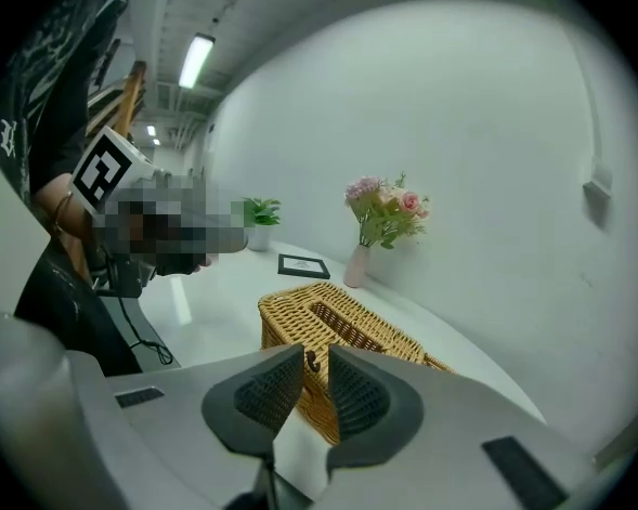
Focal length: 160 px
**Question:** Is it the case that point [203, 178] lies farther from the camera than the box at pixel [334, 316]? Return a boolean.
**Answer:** True

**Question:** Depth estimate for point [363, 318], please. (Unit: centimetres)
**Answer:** 20.4

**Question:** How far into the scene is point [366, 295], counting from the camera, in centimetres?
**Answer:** 46.7

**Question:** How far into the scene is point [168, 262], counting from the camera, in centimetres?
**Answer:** 14.7

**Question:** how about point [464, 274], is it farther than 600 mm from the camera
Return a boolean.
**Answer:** False

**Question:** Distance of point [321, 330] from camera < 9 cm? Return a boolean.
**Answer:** False

